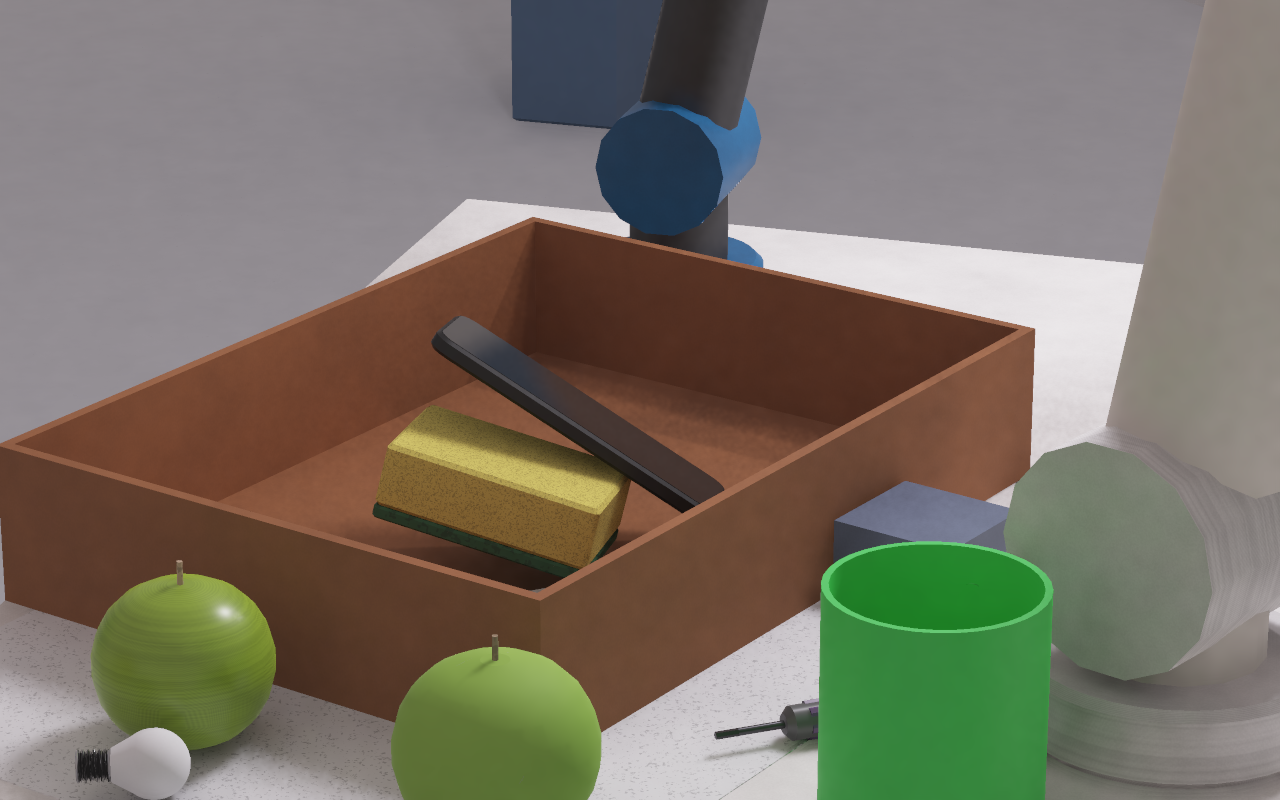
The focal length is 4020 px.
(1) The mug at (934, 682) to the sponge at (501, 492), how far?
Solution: Approximately 0.30 meters
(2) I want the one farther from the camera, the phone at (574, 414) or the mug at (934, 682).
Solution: The phone
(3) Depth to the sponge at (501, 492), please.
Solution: Approximately 1.78 meters
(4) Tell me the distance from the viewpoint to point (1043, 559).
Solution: Approximately 1.64 meters
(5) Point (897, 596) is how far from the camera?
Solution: Approximately 1.62 meters
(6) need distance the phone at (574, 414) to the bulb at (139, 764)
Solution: Approximately 0.31 meters
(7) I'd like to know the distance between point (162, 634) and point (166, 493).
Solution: Approximately 0.12 meters
